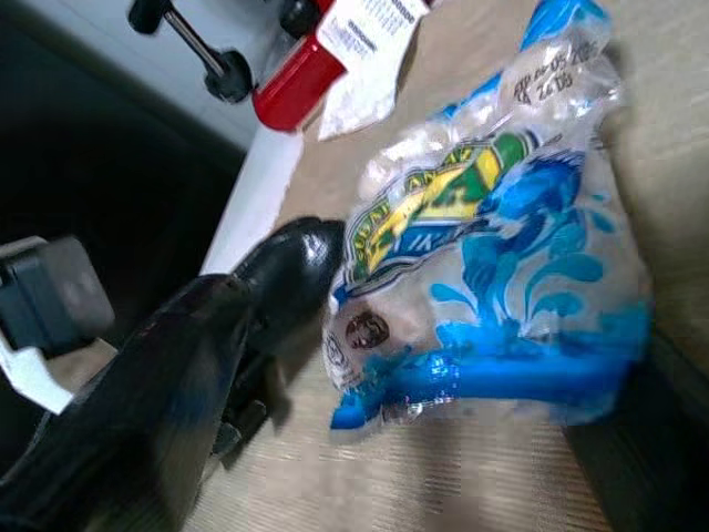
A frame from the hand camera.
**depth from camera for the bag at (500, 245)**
That's 0.08m.

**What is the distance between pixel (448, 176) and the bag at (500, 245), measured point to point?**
0.05m or so.

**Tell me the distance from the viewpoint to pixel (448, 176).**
I'd say 0.13m.

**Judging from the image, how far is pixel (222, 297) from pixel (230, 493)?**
The distance is about 0.17m.

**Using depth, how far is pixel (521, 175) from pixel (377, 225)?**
~0.05m

